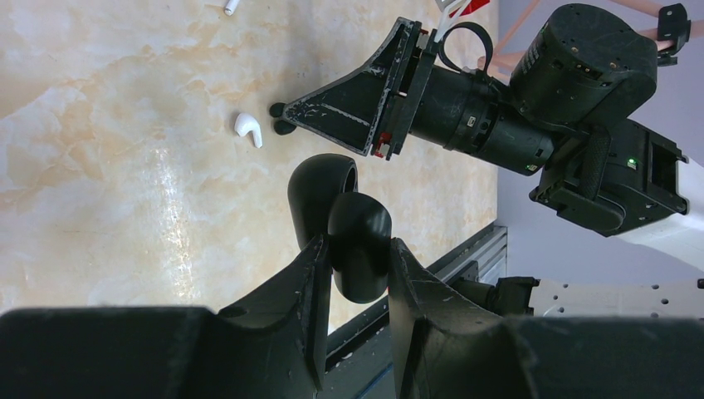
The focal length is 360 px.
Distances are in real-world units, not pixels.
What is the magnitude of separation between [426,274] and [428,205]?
45.1 centimetres

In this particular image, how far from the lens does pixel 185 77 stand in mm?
245

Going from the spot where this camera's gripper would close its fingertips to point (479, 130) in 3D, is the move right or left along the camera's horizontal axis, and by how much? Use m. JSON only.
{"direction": "right", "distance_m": 0.090}

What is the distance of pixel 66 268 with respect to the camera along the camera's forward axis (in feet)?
0.658

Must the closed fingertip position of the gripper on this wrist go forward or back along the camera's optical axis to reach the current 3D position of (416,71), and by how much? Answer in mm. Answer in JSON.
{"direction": "forward", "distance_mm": 99}

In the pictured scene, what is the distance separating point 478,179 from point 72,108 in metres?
0.645

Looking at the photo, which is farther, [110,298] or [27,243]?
[110,298]

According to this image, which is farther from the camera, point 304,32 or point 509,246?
point 509,246

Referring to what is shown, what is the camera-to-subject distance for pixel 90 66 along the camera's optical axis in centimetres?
20.3

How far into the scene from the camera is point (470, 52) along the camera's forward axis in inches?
24.86

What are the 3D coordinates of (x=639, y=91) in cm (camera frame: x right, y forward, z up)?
(16.5, 20.7, 6.3)

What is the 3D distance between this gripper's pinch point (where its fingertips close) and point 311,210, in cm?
2.7

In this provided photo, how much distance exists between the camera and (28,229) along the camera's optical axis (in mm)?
187

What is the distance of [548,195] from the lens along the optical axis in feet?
0.874

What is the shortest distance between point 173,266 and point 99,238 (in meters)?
0.050

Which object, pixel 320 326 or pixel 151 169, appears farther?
pixel 151 169

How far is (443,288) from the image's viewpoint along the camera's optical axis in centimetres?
9.1

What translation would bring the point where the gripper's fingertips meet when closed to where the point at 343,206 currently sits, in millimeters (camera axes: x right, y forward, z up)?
(-5, -26, 17)

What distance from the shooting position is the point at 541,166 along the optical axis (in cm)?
27.1

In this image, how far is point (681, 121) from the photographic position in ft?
2.067

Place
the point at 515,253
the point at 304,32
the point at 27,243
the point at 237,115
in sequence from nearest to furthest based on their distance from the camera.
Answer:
the point at 27,243 < the point at 237,115 < the point at 304,32 < the point at 515,253

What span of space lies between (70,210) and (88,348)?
0.716ft

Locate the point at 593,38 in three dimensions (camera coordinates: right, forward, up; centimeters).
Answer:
(13.4, 20.2, 9.2)

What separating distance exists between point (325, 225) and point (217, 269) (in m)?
0.172

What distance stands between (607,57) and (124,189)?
0.295 m

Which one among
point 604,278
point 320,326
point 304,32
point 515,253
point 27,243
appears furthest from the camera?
point 515,253

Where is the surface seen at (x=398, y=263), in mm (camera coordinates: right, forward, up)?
(12, 111, -20)
